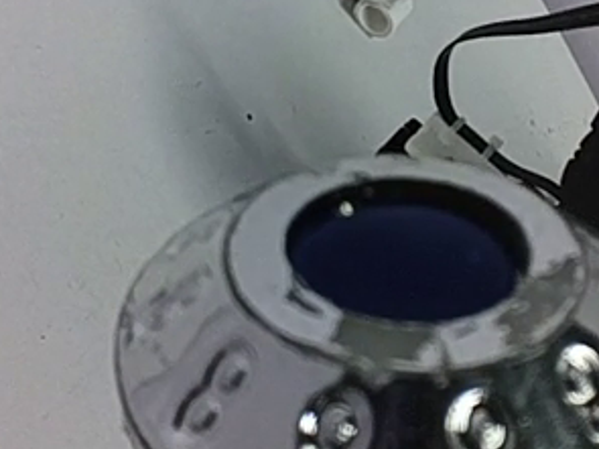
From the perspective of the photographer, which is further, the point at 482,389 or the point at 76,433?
the point at 76,433

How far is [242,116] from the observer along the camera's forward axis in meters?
0.402

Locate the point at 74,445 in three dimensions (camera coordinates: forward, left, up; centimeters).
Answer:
(28.1, 9.8, -9.7)

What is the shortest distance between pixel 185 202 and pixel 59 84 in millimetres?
90

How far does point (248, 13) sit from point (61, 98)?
0.151 meters

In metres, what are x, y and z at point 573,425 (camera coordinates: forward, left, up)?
(0.052, -0.022, -0.017)

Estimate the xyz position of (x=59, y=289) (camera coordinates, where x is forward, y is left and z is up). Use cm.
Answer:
(30.3, 10.9, -3.1)

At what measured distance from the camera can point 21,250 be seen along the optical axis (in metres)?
0.298

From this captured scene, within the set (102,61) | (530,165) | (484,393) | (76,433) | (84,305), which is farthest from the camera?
(530,165)

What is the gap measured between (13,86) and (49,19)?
0.159 feet

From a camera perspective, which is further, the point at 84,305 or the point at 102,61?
the point at 102,61

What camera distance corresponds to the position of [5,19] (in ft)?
1.077

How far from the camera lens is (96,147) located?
0.338 meters

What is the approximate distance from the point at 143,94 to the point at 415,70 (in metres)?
0.236

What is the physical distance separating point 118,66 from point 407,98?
0.224 metres

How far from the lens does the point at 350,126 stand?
45.0cm

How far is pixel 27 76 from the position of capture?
0.328 m

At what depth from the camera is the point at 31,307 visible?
0.960ft

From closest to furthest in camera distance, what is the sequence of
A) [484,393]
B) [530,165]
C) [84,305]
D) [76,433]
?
1. [484,393]
2. [76,433]
3. [84,305]
4. [530,165]

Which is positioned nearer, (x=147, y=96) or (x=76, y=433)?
(x=76, y=433)

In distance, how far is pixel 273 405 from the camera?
0.178ft

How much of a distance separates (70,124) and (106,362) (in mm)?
118

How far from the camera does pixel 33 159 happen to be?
0.316 metres
